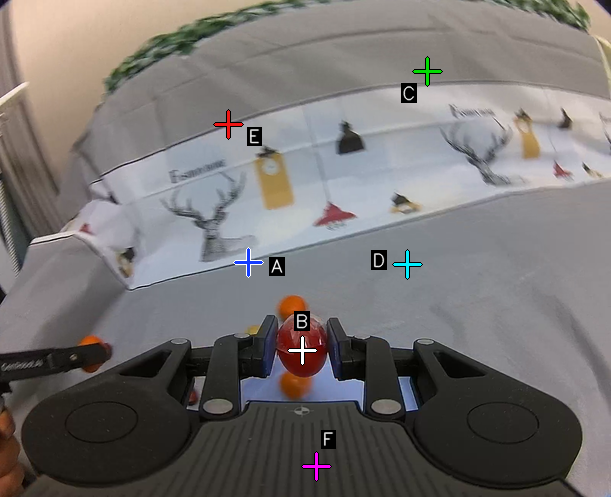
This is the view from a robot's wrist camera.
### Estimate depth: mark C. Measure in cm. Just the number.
46.2

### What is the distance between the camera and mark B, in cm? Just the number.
12.3

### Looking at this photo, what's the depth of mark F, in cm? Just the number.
4.1

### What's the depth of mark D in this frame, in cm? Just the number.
41.0

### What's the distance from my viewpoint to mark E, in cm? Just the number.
53.5

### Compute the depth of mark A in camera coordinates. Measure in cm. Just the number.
51.6

